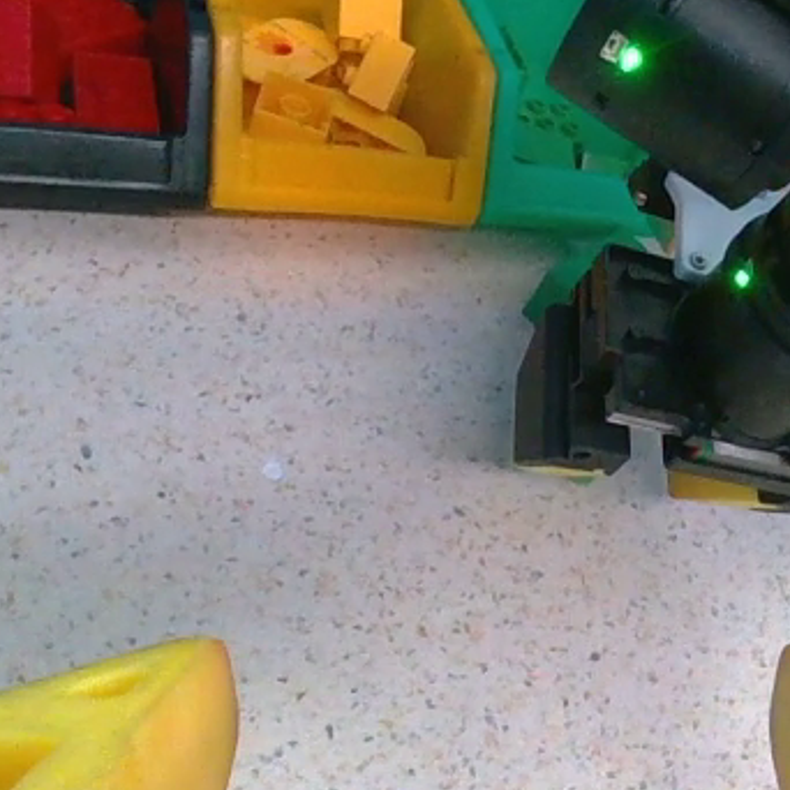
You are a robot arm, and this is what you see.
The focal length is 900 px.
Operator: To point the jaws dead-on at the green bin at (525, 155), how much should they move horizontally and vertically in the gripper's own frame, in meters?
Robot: 0.009 m to the right, 0.039 m down.
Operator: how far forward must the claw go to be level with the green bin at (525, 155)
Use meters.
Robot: 0.376 m.
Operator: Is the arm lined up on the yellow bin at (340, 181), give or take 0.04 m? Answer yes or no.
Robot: No.
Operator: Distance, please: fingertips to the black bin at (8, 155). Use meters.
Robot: 0.307 m.
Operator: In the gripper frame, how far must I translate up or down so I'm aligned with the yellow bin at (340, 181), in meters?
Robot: 0.032 m down.
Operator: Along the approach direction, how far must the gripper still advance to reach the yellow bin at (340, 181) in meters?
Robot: 0.305 m.
